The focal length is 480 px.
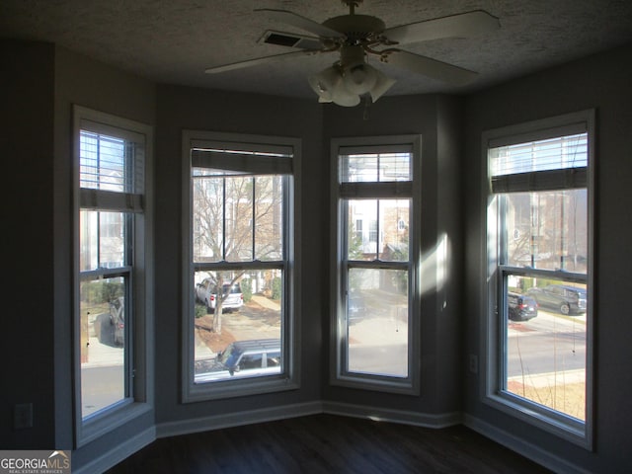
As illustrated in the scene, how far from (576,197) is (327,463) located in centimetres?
232

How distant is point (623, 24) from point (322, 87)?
1.65m

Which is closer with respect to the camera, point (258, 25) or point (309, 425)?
point (258, 25)

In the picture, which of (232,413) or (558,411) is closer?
(558,411)

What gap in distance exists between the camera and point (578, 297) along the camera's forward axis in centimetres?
300

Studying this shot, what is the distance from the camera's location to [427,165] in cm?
377

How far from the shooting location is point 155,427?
3.51 meters

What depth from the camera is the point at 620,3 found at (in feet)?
7.08

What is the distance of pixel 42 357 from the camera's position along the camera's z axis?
2.71 m

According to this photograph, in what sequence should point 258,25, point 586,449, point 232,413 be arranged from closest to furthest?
point 258,25 < point 586,449 < point 232,413

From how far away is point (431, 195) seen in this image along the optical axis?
376 centimetres

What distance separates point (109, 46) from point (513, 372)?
3422 millimetres

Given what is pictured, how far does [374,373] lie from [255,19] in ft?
9.22

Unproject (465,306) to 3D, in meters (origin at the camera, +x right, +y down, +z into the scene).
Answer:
(1.19, 0.55, 3.84)

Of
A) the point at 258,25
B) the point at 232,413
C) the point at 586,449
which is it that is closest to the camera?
the point at 258,25

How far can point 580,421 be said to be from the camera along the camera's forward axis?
9.88 ft

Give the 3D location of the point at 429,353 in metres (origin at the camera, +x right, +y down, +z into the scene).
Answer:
(0.88, 0.91, 3.78)

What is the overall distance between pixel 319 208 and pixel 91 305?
72.8 inches

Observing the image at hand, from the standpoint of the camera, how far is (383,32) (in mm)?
1764

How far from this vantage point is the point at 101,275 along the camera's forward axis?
313cm

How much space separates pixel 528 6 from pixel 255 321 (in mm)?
2828

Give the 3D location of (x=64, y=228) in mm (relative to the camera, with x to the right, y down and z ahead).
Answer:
(-1451, -48, 2791)

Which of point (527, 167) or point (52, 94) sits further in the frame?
point (527, 167)
